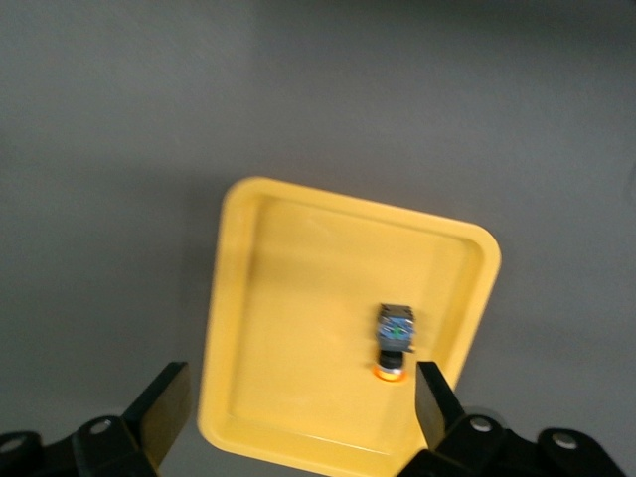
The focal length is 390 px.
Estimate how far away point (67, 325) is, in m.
0.460
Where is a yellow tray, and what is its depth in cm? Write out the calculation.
Position in the image: (310, 258)
Edges: (212, 308), (463, 363)
Size in the image = √((463 − 212)² + (363 − 308)²) = 257 px
Physical size ≈ 26.5 cm
Depth = focal length × physical size ÷ size in the image = 390 × 26.5 ÷ 257 = 40.2 cm
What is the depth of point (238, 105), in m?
0.365
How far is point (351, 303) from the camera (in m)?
0.413
